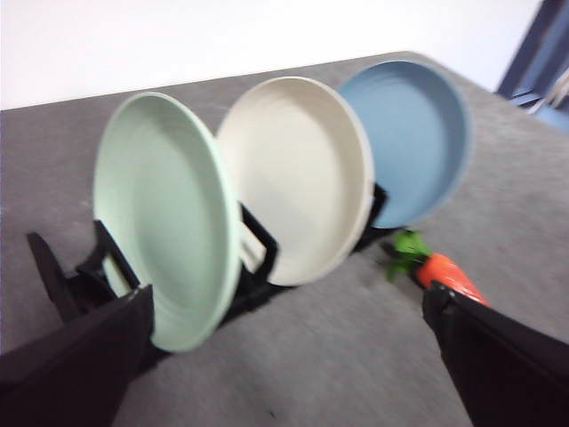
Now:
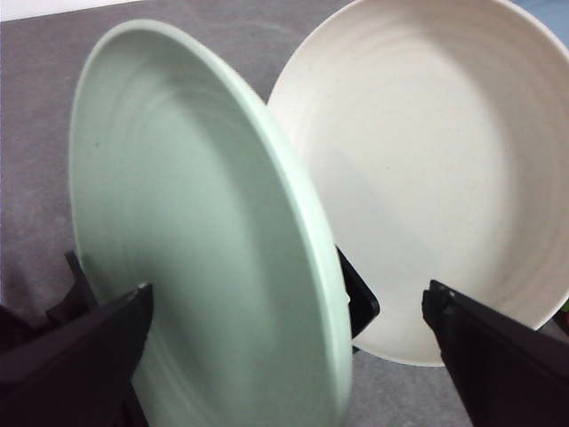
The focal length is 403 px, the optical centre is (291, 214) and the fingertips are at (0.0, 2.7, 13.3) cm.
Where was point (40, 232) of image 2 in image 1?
[63, 231]
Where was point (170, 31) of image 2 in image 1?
[162, 96]
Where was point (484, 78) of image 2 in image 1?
[325, 124]
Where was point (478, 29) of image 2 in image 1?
[318, 99]
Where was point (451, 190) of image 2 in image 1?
[316, 185]
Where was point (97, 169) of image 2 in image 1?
[113, 178]
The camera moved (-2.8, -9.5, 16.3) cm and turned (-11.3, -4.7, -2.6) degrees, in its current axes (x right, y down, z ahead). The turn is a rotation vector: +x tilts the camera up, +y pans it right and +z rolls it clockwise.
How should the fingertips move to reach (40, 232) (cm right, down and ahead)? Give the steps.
Match in image 1: (63, 231)
Lens distortion: small
Corrected for the turn = (63, 231) rotated by (11.3, 4.7, 2.6) degrees = (103, 143)
Shift in y = 143 - 232 = -89 px
Pixels from centre = 143 - 214 = -71 px
Depth = (focal length · move down - pixels from centre · move ahead) / shift = (403 · (-9.5) - (-71) · 16.3) / (-89) = (-3828.5 - (-1157.3)) / (-89) = -2671.2 / (-89) = 30.0 cm
Right of the camera ≈ -18.5 cm
Down from the camera ≈ 1.4 cm
Offset = (right, down, depth) - fingertips = (-18.5, 1.4, 30.0) - (0.0, 2.7, 13.3) = (-18.5, -1.3, 16.7) cm
Between the fingers? no
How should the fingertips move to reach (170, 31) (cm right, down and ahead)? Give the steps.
Match in image 1: (162, 96)
Lens distortion: small
Corrected for the turn = (162, 96) rotated by (11.3, 4.7, 2.6) degrees = (196, 2)
Shift in y = 2 - 31 = -29 px
Pixels from centre = 2 - 214 = -212 px
Depth = (focal length · move down - pixels from centre · move ahead) / shift = (403 · (-9.5) - (-212) · 16.3) / (-29) = (-3828.5 - (-3455.6)) / (-29) = -372.9 / (-29) = 12.9 cm
Right of the camera = (x - centre x) · depth / focal length = (170 - 291) · 12.9 / 403 = -3.9 cm
Down from the camera = (y - centre y) · depth / focal length = (31 - 214) · 12.9 / 403 = -5.9 cm
Offset = (right, down, depth) - fingertips = (-3.9, -5.9, 12.9) - (0.0, 2.7, 13.3) = (-3.9, -8.6, -0.4) cm
Between the fingers? no
